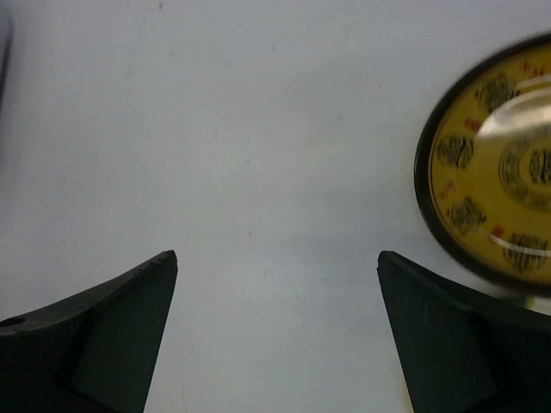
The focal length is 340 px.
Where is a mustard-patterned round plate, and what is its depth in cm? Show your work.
Location: (483, 158)
Edges: (482, 62), (482, 275)
Size in the image = 275 − 62 = 213 px
True size ≈ 13.3 cm
Distance = focal length × true size / size in the image = 340 × 13.3 / 213 = 21.2 cm
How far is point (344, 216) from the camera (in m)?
0.261
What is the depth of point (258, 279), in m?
0.301
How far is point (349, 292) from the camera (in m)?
0.267
